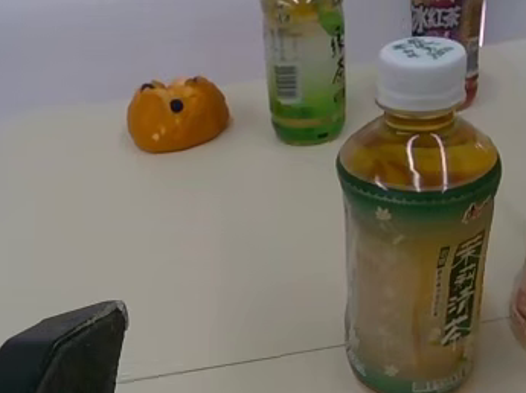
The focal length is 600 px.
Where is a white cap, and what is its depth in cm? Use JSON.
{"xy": [421, 70], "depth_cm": 19.5}
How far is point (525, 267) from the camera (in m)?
0.276
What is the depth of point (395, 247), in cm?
21.9
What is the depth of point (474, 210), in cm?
21.1
